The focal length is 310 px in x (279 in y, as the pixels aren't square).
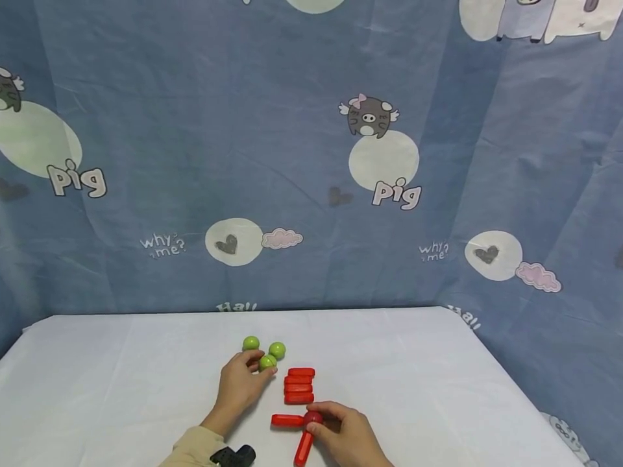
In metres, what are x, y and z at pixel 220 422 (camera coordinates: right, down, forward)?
(-0.134, 0.309, 0.459)

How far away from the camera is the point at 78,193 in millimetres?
567

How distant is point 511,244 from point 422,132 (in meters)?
0.342

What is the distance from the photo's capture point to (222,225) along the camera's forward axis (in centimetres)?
64.9

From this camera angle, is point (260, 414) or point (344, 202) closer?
point (260, 414)

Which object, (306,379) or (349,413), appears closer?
(349,413)

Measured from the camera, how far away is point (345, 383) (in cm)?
59.6

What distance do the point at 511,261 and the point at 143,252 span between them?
2.573 feet

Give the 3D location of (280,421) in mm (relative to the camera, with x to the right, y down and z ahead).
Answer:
(-51, 340, 510)

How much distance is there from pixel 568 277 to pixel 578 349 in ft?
0.451

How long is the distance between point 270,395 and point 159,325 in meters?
0.307

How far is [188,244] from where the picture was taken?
661 millimetres

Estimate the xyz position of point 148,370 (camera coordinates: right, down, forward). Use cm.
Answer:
(-30.4, 28.2, 57.5)

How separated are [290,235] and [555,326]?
54.7cm

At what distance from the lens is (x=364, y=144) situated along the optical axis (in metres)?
0.601

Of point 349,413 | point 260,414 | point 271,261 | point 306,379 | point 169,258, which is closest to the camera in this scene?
point 349,413

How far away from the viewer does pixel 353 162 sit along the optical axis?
0.628m

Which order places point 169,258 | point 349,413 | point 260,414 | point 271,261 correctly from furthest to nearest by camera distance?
1. point 271,261
2. point 169,258
3. point 260,414
4. point 349,413

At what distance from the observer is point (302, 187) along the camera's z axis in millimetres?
652

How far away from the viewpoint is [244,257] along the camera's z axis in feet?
2.280

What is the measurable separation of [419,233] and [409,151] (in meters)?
0.217

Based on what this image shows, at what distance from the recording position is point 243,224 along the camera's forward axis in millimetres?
658
